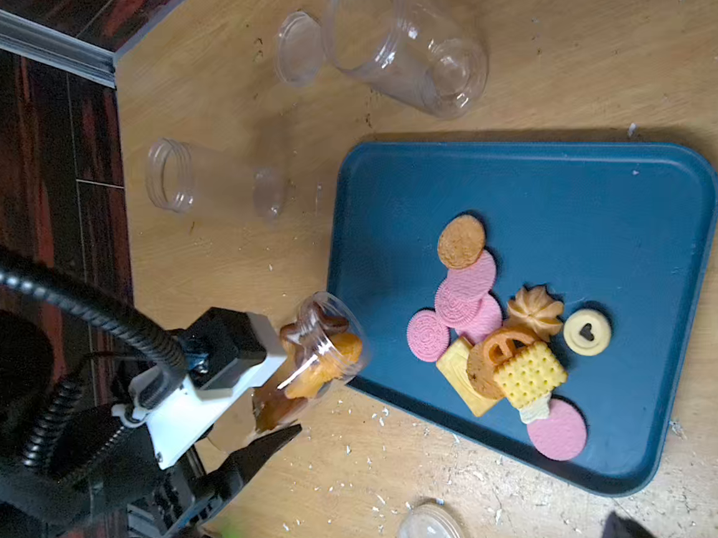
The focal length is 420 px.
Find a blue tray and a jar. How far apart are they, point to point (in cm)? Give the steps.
Blue tray: pixel (598, 216), depth ~ 28.7 cm
Jar: pixel (323, 338), depth ~ 28.3 cm
Offset in the image plane ~ 20.3 cm
Depth offset = 28.7 - 28.3 = 0.4 cm
Total distance = sqrt(offset in the image plane**2 + depth offset**2) = sqrt(20.3**2 + 0.4**2) = 20.3 cm
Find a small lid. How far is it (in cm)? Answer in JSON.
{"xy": [298, 40], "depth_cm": 44.7}
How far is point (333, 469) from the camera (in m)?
0.453
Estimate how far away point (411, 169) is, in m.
0.373
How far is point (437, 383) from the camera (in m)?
0.370
